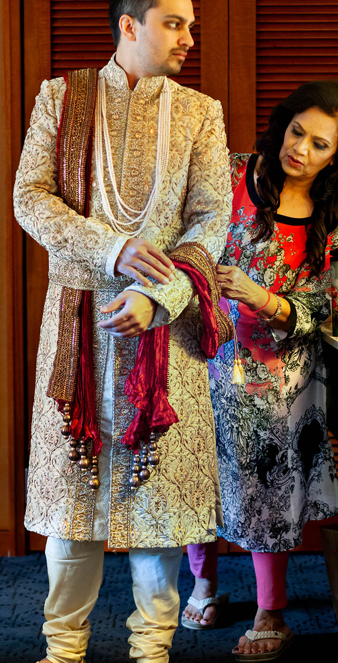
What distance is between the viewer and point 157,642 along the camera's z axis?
1.78 meters

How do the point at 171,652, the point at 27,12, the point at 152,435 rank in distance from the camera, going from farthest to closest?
the point at 27,12 → the point at 171,652 → the point at 152,435

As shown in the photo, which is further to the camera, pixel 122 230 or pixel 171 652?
pixel 171 652

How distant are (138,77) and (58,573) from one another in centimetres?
104

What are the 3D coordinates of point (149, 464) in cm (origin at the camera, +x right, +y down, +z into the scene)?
(-4, 27, 167)

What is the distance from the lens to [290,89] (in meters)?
2.59

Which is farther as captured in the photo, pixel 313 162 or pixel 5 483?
pixel 5 483

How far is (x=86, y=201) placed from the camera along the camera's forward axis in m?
1.68

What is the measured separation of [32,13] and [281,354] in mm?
1356

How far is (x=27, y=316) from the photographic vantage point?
267 cm

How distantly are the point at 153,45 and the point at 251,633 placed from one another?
1375 mm

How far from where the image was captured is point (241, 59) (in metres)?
2.57

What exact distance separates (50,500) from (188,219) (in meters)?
0.65

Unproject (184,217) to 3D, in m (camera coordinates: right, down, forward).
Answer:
(0.03, -0.24, 1.75)

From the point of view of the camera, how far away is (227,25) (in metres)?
2.57

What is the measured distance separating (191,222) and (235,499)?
709mm

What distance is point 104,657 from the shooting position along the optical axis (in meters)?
2.00

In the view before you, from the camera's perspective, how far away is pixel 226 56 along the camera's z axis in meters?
2.58

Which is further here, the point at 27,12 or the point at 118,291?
the point at 27,12

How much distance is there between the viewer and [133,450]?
1.68 metres

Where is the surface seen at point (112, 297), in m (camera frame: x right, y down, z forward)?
(-0.11, -0.07, 1.70)

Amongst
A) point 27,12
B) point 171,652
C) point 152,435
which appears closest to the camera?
point 152,435

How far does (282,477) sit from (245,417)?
6.7 inches
